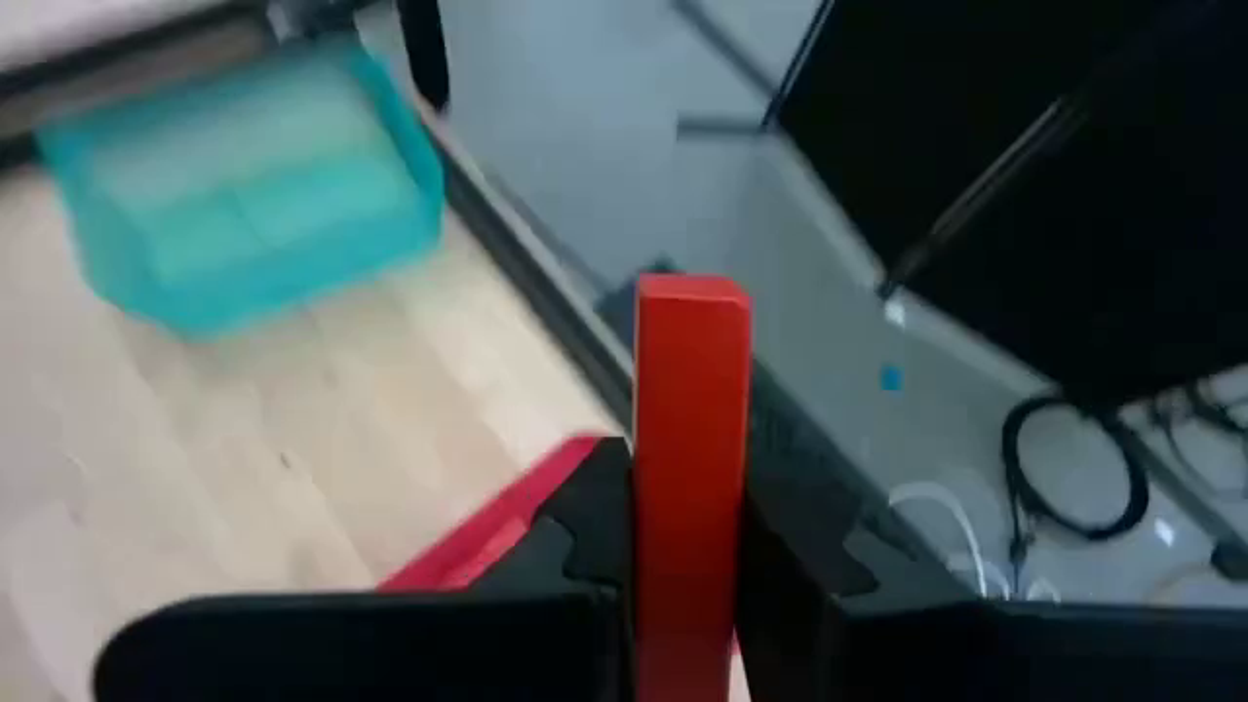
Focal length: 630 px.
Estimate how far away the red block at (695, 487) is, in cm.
7.9
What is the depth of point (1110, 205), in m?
1.035
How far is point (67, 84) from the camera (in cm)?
42.0
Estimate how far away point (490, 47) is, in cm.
167.2
